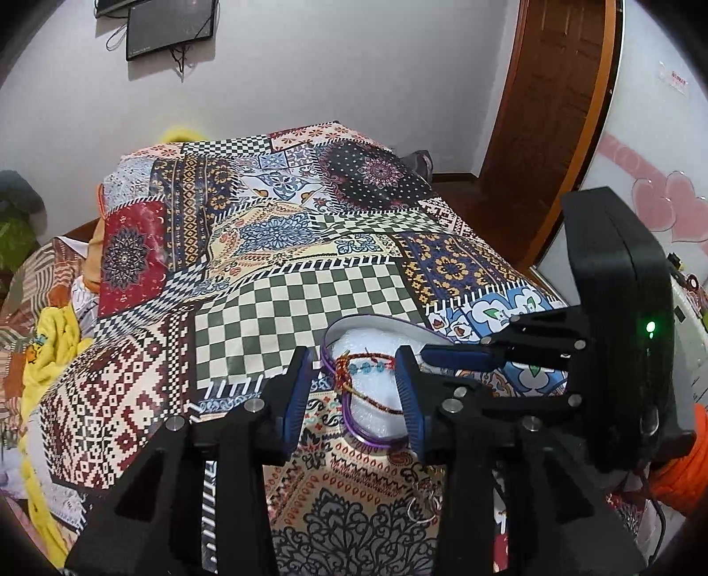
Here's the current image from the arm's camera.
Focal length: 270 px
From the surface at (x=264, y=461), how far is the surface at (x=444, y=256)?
12.3 inches
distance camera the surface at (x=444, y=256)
13.0 inches
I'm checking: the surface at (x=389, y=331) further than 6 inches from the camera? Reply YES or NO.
YES
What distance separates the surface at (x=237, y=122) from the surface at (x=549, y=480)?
56.6 inches
